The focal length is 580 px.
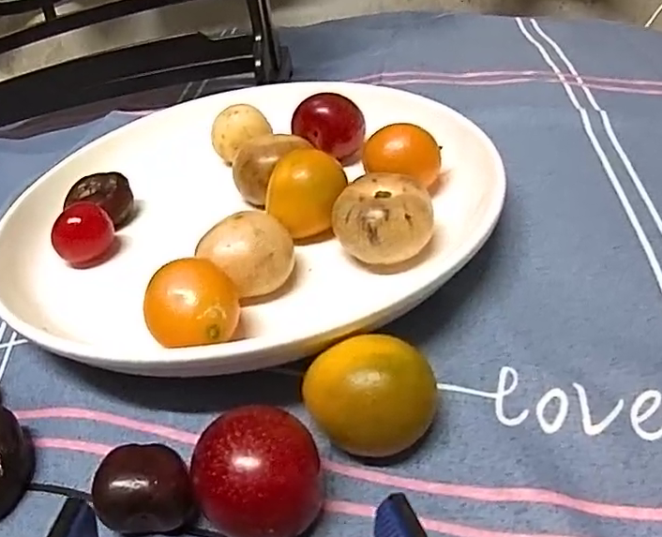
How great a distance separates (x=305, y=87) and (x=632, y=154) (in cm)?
20.7

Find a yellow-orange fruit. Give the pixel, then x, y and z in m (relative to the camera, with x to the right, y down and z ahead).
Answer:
[369, 393], at (0.012, 0.036, 0.165)

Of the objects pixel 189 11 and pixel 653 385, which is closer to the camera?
pixel 653 385

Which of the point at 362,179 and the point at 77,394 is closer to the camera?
the point at 77,394

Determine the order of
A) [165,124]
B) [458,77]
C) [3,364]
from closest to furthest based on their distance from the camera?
1. [3,364]
2. [165,124]
3. [458,77]

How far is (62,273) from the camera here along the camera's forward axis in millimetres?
271

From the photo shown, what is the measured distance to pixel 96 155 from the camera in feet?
1.12

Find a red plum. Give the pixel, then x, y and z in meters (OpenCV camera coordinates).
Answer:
(257,477), at (-0.018, 0.054, 0.142)

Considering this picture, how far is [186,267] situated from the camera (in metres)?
0.20

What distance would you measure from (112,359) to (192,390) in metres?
0.04

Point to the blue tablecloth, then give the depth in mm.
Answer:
[623,275], 226 mm

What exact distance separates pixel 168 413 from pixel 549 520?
13.7cm

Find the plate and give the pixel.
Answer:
(22, 294)

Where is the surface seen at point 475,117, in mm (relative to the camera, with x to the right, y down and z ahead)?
(92, -96, 349)

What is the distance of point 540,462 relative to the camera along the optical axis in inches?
6.53

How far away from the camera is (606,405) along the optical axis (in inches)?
6.95

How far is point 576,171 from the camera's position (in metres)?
0.29

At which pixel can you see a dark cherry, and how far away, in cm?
[144,491], 15.3 cm

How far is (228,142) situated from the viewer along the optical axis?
0.33 meters

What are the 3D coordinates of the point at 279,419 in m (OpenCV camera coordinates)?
(-0.014, 0.042, 0.156)

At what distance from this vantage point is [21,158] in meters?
0.42

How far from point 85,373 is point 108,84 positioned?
31.6cm
